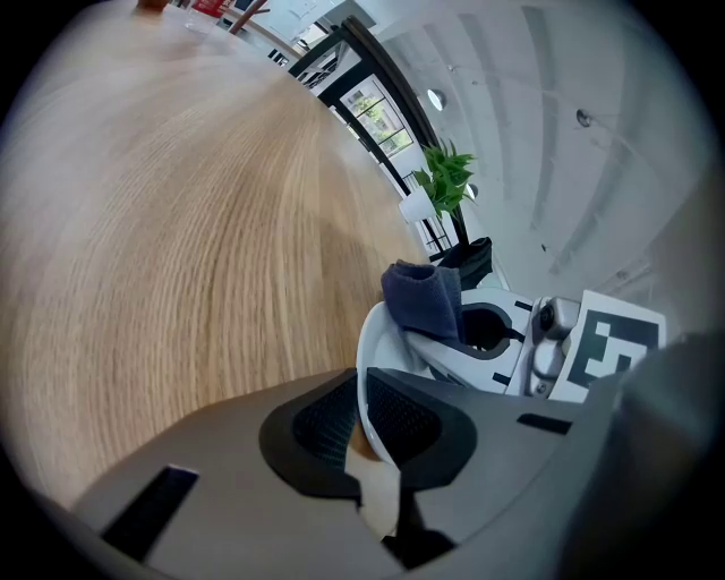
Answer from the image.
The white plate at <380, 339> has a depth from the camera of 14.3cm.
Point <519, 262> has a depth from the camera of 370.8cm.
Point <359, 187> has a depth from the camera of 26.6cm.
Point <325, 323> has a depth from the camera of 10.8cm.
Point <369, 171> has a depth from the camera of 37.9cm.
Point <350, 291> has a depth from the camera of 14.3cm.
